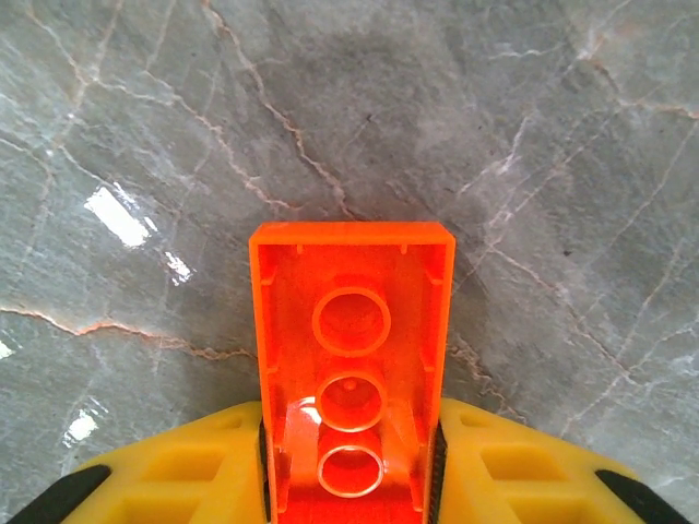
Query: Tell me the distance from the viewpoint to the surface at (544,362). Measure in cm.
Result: 9.1
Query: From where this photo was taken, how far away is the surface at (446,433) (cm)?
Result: 7.3
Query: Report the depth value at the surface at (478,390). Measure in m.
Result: 0.093
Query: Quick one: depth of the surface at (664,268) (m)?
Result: 0.085
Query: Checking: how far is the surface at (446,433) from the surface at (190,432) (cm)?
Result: 4.4
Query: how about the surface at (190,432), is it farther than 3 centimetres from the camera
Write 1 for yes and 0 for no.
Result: 1
